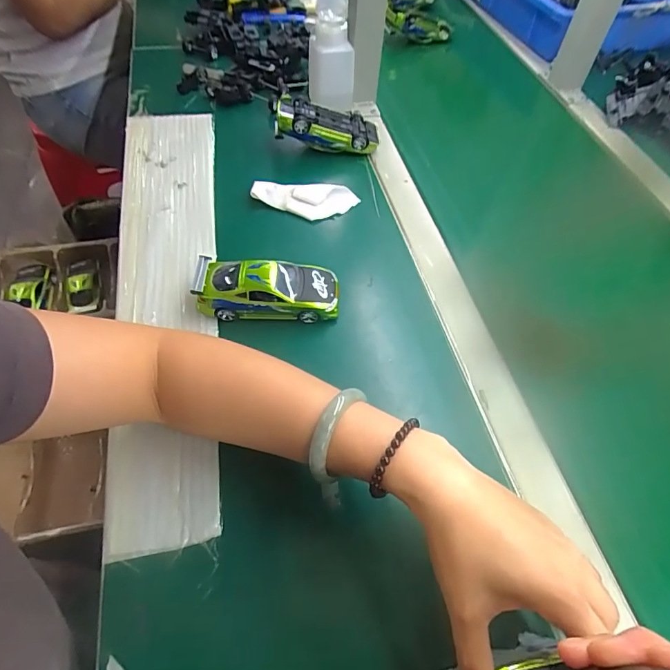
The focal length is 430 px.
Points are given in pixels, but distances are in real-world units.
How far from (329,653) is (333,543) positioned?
64mm

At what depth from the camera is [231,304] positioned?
389 mm

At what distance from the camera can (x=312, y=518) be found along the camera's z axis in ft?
1.026

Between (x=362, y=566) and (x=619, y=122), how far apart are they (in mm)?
696

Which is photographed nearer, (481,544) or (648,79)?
(481,544)

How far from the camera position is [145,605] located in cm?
28.0

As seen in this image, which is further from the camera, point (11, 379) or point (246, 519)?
point (246, 519)

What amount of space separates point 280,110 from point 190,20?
1.202 feet

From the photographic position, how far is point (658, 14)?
696 millimetres

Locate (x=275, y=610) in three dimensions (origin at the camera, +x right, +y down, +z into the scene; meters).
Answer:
(-0.039, 0.182, 0.282)

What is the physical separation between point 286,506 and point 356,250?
0.274m

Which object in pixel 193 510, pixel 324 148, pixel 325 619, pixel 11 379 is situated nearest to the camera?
pixel 11 379

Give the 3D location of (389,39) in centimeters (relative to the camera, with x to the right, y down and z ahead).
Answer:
(9.6, -51.0, 74.5)

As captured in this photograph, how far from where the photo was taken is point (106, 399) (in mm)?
266

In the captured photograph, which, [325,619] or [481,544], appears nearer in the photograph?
[481,544]

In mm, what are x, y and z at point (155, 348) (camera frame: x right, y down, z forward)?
(-121, 9, 294)

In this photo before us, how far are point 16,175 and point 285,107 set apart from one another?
1.715 metres

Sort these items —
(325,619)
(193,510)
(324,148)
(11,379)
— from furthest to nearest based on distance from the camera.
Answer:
1. (324,148)
2. (193,510)
3. (325,619)
4. (11,379)

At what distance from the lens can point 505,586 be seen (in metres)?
0.215

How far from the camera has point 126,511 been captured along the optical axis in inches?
12.20

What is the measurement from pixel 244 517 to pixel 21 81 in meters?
1.086

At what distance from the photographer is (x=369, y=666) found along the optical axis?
262 mm

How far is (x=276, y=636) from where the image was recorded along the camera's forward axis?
0.273m
